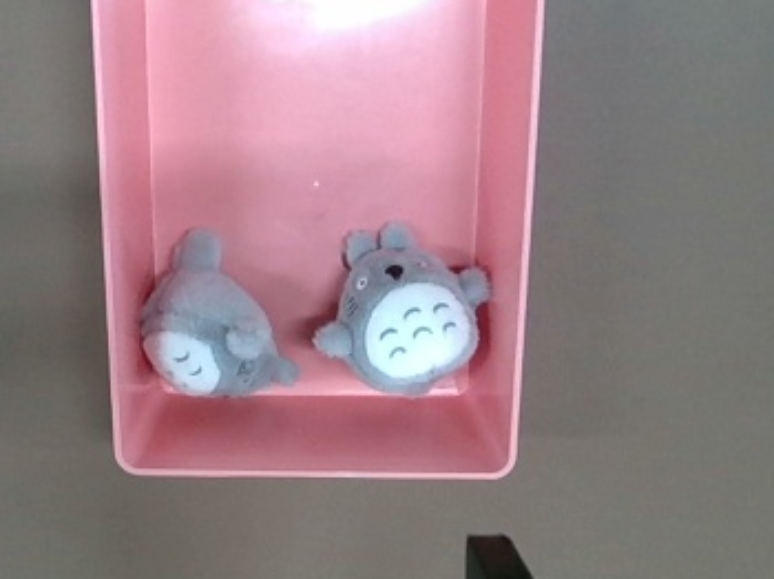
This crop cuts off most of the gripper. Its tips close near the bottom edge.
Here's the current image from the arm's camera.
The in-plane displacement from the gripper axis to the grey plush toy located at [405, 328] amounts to 9.6 cm to the right and 3.4 cm down.
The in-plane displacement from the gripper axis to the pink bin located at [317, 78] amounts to 4.5 cm to the right and 12.0 cm up.
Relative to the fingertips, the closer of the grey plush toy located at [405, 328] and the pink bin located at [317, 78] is the grey plush toy.
